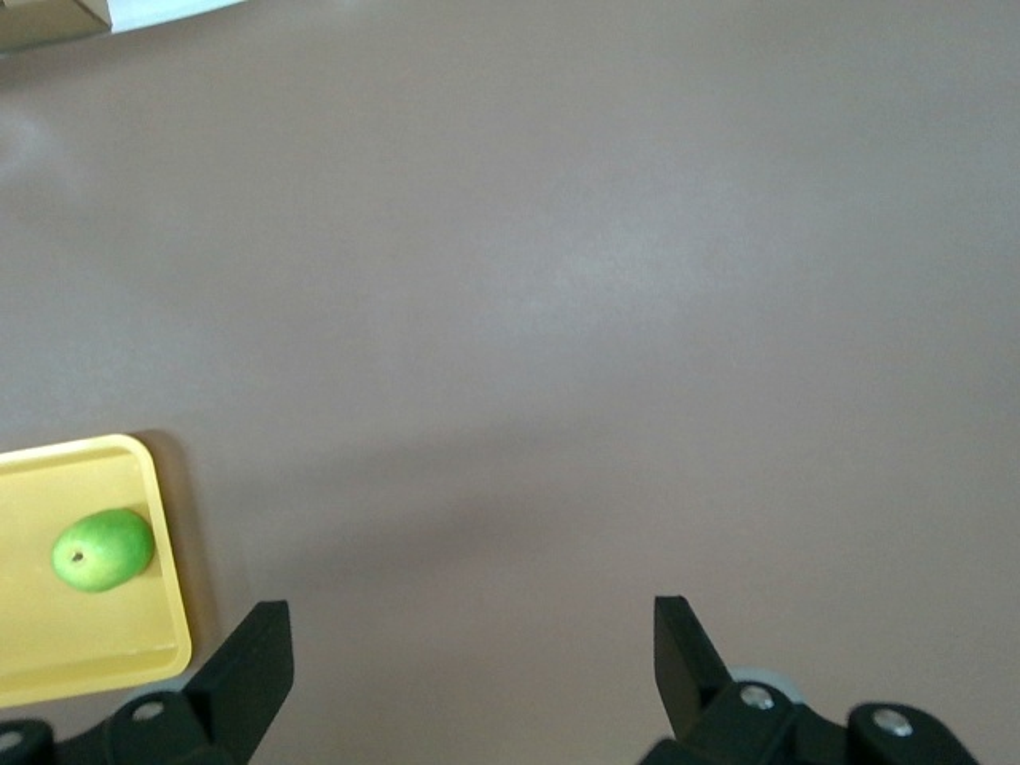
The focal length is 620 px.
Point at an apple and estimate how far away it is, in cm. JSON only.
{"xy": [101, 550], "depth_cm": 58.9}
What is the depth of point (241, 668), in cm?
12.1
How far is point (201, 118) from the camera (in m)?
0.630
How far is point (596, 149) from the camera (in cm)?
61.6
